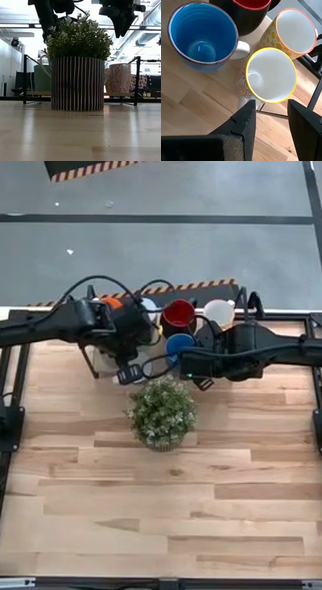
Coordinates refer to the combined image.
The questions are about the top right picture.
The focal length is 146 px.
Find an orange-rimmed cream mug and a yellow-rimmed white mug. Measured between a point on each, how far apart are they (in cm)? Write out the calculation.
Orange-rimmed cream mug: pixel (295, 31), depth ≈ 27.5 cm
Yellow-rimmed white mug: pixel (270, 74), depth ≈ 25.9 cm
Gap across the image ≈ 9.8 cm
Depth gap = 27.5 - 25.9 = 1.6 cm
Distance = √(gap across the image² + depth gap²) = √(9.8² + 1.6²) = 9.9 cm
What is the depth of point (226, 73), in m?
0.298
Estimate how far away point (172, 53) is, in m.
0.302
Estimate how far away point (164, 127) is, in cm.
27.6
